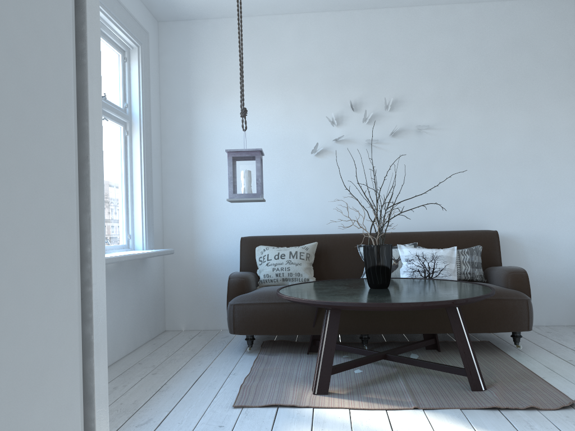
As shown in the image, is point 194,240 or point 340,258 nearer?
point 340,258

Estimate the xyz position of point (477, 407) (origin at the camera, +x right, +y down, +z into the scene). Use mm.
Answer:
(901, 869, 2361)

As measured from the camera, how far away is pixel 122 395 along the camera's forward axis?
8.89 ft

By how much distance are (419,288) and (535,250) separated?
1827mm

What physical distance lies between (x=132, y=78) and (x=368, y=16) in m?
2.10

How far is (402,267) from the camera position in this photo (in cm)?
384

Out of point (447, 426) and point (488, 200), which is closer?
point (447, 426)

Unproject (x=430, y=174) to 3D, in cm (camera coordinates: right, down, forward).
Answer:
(125, -44, 434)

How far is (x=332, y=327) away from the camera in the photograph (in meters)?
2.70

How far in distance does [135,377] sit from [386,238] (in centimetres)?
221

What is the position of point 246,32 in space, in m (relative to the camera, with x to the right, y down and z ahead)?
(-0.37, -1.73, 4.48)

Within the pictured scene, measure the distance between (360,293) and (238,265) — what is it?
1817 mm

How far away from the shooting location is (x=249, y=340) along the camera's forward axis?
141 inches

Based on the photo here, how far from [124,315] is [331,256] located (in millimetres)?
1674

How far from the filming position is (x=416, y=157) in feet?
14.3

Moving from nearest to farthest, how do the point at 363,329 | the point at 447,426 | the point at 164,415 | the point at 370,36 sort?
1. the point at 447,426
2. the point at 164,415
3. the point at 363,329
4. the point at 370,36

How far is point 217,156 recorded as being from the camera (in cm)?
448

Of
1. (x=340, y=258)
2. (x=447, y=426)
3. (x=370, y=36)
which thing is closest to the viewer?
(x=447, y=426)

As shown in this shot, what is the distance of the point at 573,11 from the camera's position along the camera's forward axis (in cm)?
426

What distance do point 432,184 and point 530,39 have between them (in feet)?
4.90

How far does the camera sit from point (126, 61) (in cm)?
388

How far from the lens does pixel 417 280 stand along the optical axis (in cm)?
346
